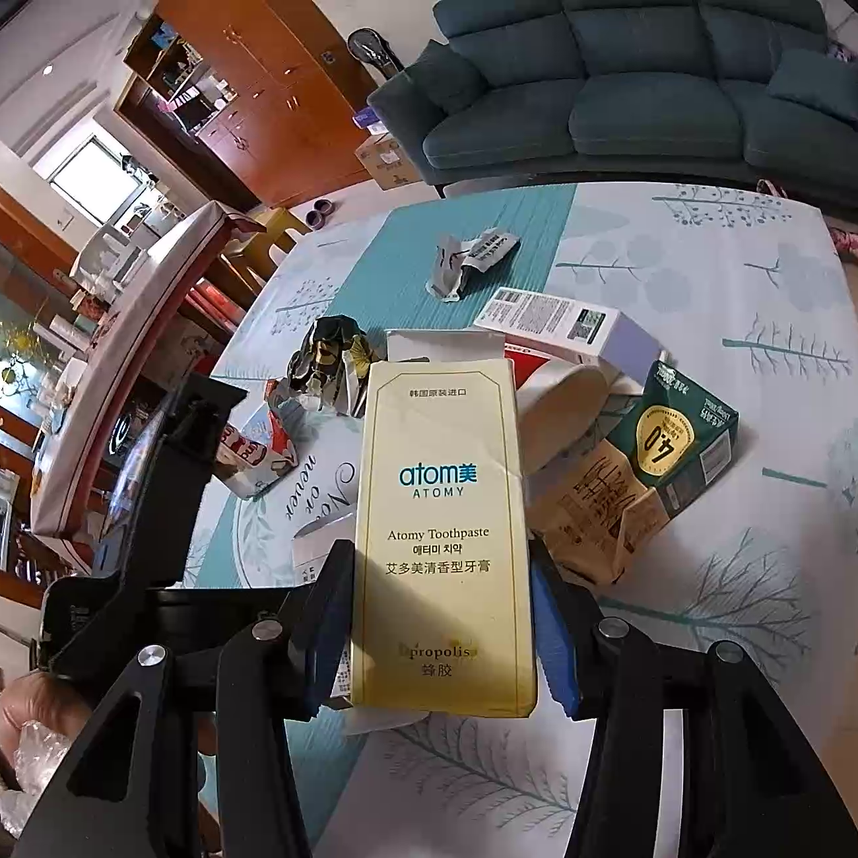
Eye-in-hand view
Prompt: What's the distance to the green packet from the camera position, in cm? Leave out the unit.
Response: 14.9

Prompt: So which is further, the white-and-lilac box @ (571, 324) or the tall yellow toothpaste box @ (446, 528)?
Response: white-and-lilac box

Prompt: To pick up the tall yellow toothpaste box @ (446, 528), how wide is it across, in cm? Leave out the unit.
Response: 4.8

